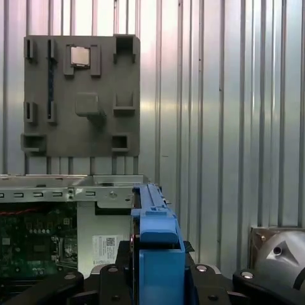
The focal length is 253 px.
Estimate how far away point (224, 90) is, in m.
0.475
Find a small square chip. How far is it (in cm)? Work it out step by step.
Position in the image: (79, 56)
Edges: (80, 46), (80, 66)
Size in the image = 66 - 46 = 20 px
Actual size: about 3.5 cm
Distance from the camera = focal length * actual size / size in the image = 253 * 3.5 / 20 = 44.3 cm
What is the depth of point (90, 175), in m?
0.419
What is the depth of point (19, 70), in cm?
45.8
